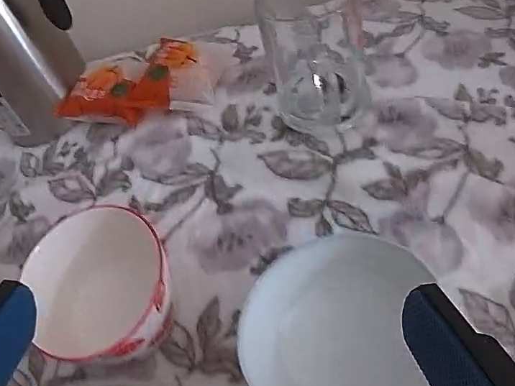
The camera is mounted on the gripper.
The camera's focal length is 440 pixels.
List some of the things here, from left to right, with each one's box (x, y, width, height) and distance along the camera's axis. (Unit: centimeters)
red-rimmed white bowl: [20, 205, 153, 158]; 33.5 cm
orange snack packet: [55, 60, 90, 66]; 44.4 cm
orange snack packet: [127, 37, 105, 74]; 41.8 cm

